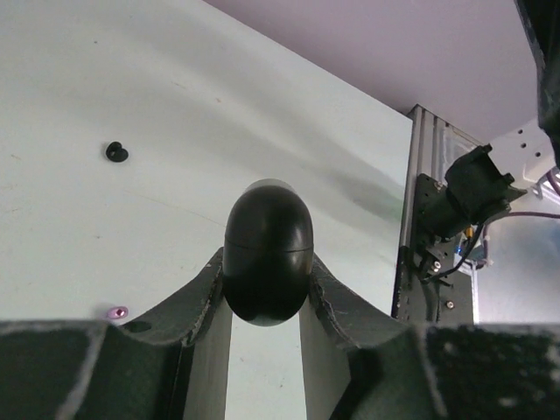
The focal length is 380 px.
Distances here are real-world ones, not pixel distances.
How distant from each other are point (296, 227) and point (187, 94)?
499 mm

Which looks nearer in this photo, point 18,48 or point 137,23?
point 18,48

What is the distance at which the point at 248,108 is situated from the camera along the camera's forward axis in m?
0.579

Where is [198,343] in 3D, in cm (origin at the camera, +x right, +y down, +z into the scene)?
(-1.4, 2.3, 6.5)

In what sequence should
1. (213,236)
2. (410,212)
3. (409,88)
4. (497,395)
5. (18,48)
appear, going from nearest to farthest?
1. (497,395)
2. (213,236)
3. (18,48)
4. (410,212)
5. (409,88)

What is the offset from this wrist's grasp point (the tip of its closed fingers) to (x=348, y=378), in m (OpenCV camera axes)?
(0.014, 0.004, -0.098)

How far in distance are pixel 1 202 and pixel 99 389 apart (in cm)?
41.4

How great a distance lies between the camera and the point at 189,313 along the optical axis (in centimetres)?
8.3

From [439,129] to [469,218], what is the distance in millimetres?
319

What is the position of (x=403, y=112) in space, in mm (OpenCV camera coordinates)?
(263, -208, 804)

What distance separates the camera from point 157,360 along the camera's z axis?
1.79 inches

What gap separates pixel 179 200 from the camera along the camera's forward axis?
44.2cm

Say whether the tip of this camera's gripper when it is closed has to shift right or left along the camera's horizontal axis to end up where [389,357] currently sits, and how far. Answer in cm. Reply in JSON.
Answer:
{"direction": "right", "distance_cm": 1.7}

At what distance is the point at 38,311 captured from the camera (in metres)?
0.323

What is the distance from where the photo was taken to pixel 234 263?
0.316ft

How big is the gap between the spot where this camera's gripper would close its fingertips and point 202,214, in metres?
0.307

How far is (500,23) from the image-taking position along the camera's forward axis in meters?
0.640

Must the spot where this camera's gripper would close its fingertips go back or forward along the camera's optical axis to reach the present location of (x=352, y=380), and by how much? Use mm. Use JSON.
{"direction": "back", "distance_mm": 98}

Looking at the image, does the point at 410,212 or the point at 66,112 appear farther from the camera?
the point at 410,212

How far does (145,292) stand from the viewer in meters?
0.368

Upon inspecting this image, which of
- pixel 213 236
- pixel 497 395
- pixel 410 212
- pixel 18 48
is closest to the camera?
pixel 497 395

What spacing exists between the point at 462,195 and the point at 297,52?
457mm

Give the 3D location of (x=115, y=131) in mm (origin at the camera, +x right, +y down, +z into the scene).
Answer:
(-203, -97, 459)

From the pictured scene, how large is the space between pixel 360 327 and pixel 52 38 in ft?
1.962

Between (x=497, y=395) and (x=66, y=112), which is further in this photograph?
(x=66, y=112)

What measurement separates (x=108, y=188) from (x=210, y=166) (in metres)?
0.128

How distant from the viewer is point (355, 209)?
550 mm
